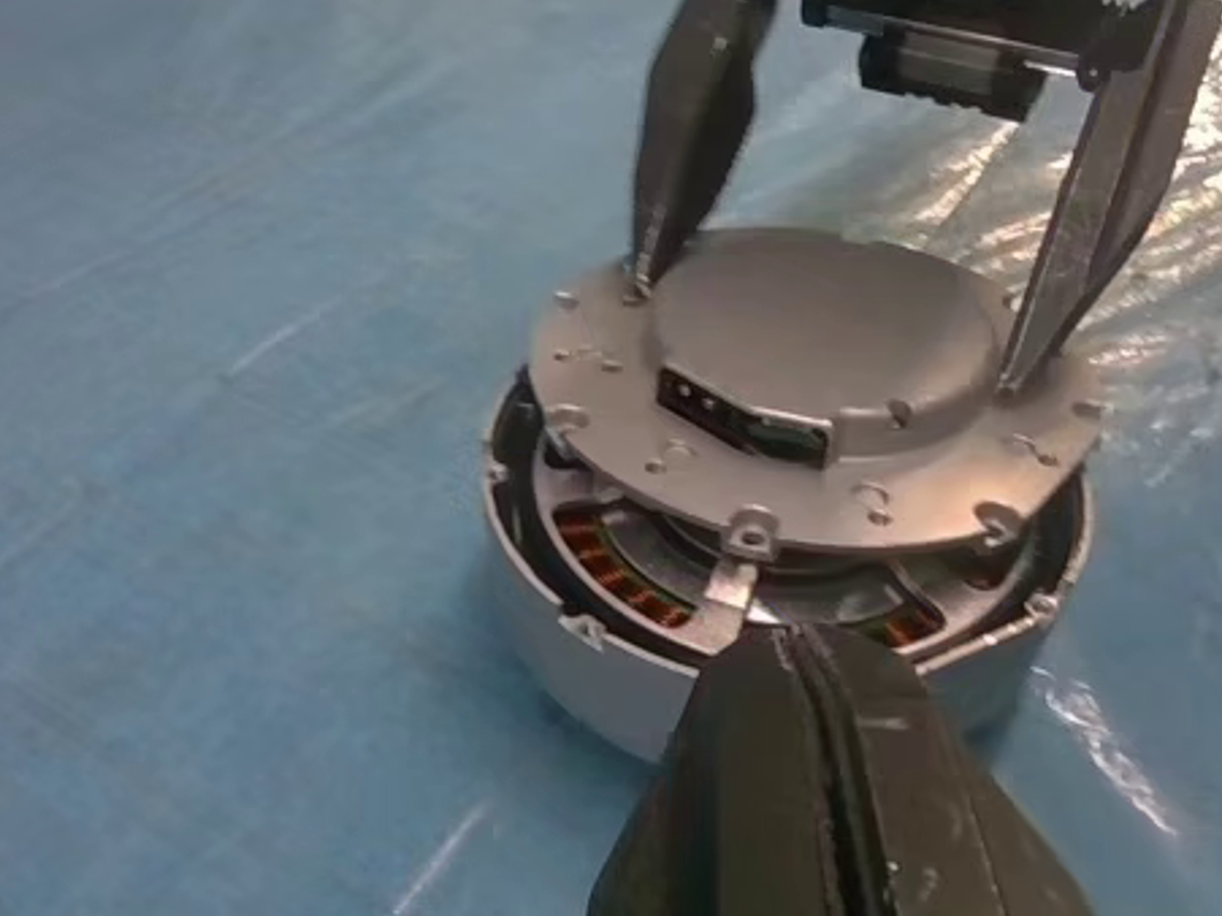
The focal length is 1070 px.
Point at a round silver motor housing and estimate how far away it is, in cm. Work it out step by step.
Location: (778, 437)
Opposite edges: (489, 512), (1078, 461)
Size in pixels = √((1078 − 489)² + (512 − 461)²) = 591 px
Actual size ≈ 8.5 cm
Depth = focal length × actual size ÷ size in pixels = 1070 × 8.5 ÷ 591 = 15.4 cm
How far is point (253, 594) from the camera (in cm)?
18.5
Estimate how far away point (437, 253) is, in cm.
25.7
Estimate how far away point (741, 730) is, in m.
0.075
